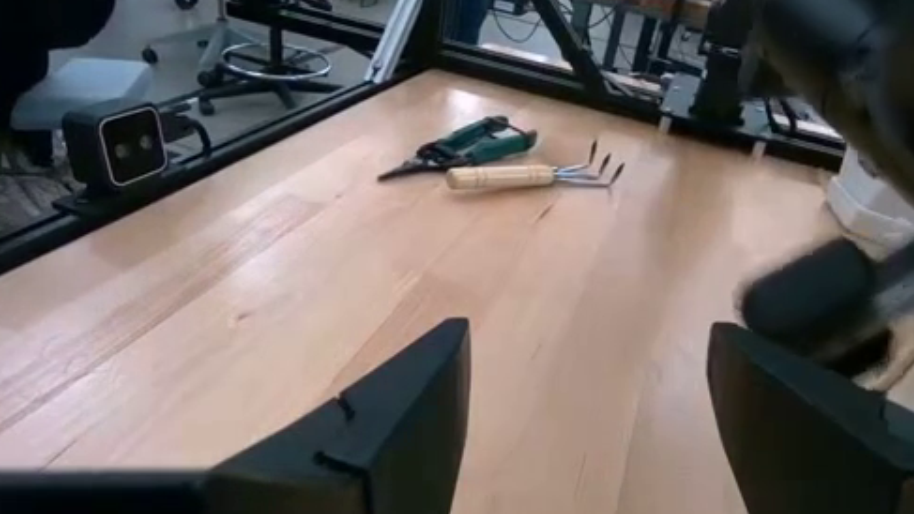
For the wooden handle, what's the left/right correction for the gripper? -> 1.6 inches to the left
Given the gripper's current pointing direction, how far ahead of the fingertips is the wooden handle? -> Approximately 14.9 inches
